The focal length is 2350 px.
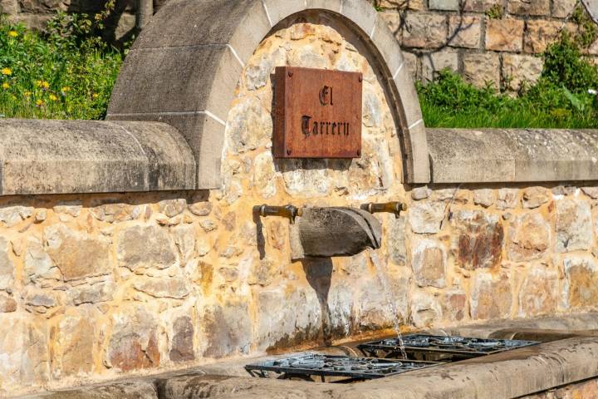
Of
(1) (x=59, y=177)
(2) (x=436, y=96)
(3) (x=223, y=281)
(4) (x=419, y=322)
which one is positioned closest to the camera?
(1) (x=59, y=177)

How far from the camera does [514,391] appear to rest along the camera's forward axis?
384 inches

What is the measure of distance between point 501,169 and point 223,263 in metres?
3.20

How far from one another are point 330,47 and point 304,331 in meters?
1.52

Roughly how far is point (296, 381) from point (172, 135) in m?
1.81

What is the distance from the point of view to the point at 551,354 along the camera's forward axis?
10369 millimetres

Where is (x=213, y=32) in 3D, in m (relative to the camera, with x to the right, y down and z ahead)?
(-0.39, -0.77, 10.82)

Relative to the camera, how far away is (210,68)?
10561 millimetres

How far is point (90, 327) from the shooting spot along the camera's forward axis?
961 cm

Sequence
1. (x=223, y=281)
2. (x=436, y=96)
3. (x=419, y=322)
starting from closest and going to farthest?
(x=223, y=281), (x=419, y=322), (x=436, y=96)

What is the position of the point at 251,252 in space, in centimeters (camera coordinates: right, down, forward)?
(-23, 25, 1108)

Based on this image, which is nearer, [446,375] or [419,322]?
[446,375]

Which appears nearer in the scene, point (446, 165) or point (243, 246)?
point (243, 246)

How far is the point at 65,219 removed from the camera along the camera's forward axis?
371 inches

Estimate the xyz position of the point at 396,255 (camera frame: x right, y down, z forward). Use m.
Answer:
(0.53, 0.30, 12.70)

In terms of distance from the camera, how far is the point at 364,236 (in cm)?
1105

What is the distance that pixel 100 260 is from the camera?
9690mm

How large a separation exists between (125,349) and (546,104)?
9593 millimetres

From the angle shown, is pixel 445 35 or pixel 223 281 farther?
pixel 445 35

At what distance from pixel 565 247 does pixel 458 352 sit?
350 cm

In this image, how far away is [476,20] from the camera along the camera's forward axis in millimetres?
19103

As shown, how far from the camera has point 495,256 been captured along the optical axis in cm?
1375

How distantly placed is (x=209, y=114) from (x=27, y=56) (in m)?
4.11
